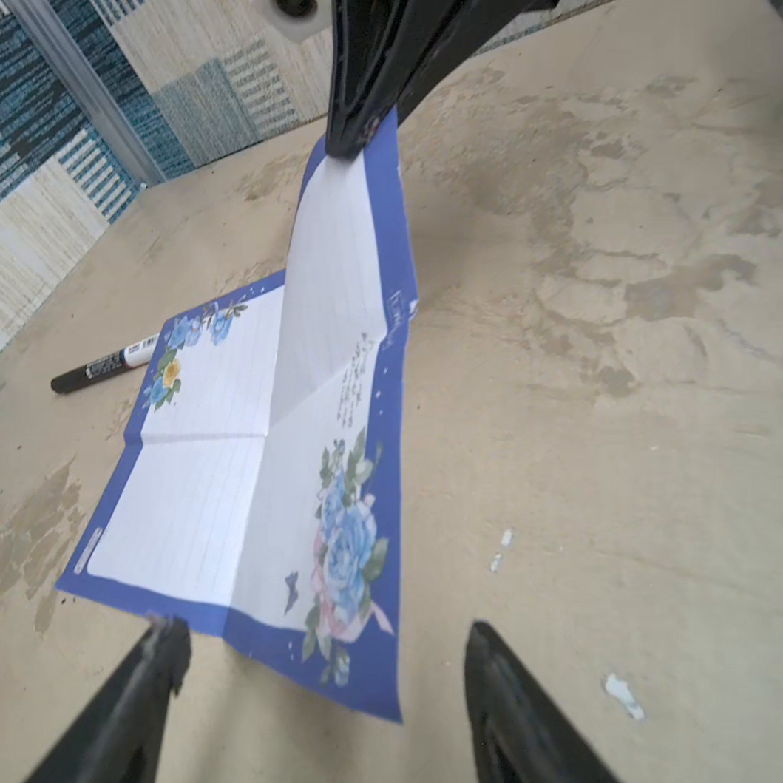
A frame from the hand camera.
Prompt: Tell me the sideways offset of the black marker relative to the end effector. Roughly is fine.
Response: Left by 141mm

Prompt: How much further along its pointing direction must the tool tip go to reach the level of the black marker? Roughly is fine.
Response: 275mm

